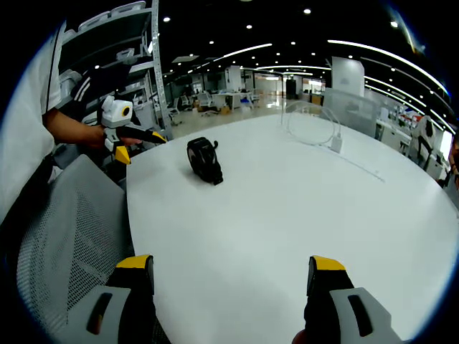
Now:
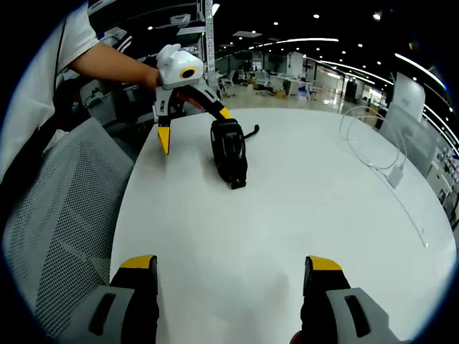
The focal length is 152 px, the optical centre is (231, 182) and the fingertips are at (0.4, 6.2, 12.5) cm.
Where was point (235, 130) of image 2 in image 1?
[206, 143]
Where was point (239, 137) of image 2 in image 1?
[211, 148]
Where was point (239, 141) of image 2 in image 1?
[211, 150]
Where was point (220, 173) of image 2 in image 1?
[202, 177]
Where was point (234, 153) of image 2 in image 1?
[210, 159]
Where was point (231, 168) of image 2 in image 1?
[209, 171]
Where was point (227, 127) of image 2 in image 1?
[200, 143]
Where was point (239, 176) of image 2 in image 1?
[216, 175]
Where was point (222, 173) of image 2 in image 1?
[204, 176]
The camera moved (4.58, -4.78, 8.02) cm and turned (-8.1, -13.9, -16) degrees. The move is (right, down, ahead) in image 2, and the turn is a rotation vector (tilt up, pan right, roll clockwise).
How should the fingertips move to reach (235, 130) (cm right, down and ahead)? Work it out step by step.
Same point in image 1: (206, 143)
Lens distortion: small
Without the rotation = (206, 143) rotated by (8.1, 13.9, 16) degrees = (258, 119)
Shift in x = 258 - 235 = 23 px
Pixels from centre = 258 - 231 = 27 px
Depth = (focal length × move right - pixels from centre × move ahead) / shift = (152 × 4.58 - 27 × 8.02) / 23 = (696.16 - 216.54) / 23 = 479.62 / 23 = 20.9 cm
Right of the camera ≈ 0.6 cm
Down from the camera ≈ -7.5 cm
From the fingertips = (right, down, depth) - fingertips = (0.6, -7.5, 20.9) - (0.4, 6.2, 12.5) = (0.2, -13.7, 8.4) cm
Between the fingers? no
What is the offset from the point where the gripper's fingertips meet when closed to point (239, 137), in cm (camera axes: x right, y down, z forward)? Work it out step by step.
Same point in image 1: (211, 148)
Lens distortion: small
Without the rotation = (211, 148) rotated by (8.1, 13.9, 16) degrees = (261, 125)
Shift in x = 261 - 239 = 22 px
Pixels from centre = 261 - 231 = 30 px
Depth = (focal length × move right - pixels from centre × move ahead) / shift = (152 × 4.58 - 30 × 8.02) / 22 = (696.16 - 240.6) / 22 = 455.56 / 22 = 20.7 cm
Right of the camera ≈ 1.1 cm
Down from the camera ≈ -6.3 cm
From the fingertips = (right, down, depth) - fingertips = (1.1, -6.3, 20.7) - (0.4, 6.2, 12.5) = (0.7, -12.5, 8.2) cm
Between the fingers? no
